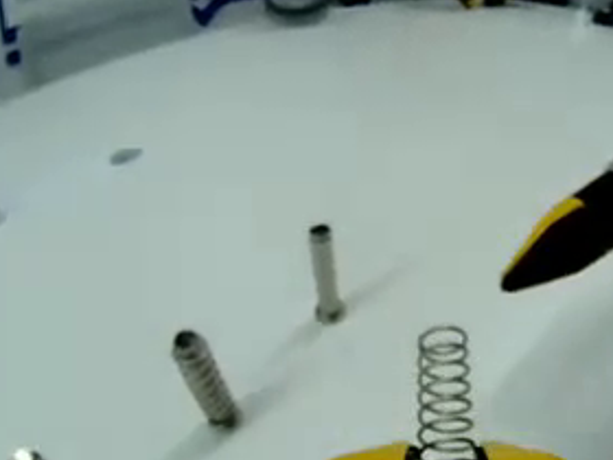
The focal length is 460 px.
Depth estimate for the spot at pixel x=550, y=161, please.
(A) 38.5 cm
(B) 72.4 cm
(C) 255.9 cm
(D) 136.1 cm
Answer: (A) 38.5 cm
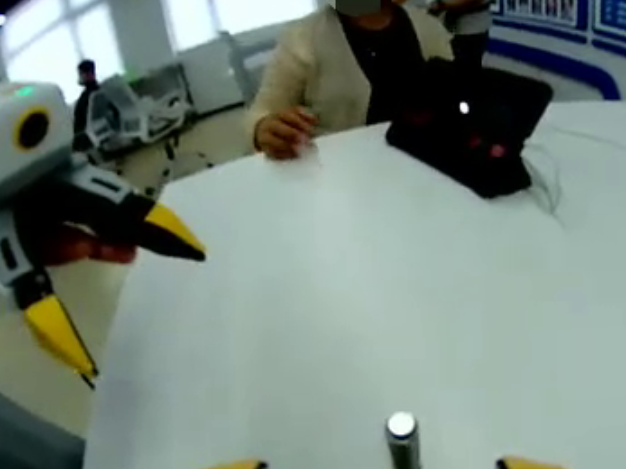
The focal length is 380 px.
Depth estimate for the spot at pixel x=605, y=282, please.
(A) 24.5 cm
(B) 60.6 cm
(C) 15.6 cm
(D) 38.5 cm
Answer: (A) 24.5 cm
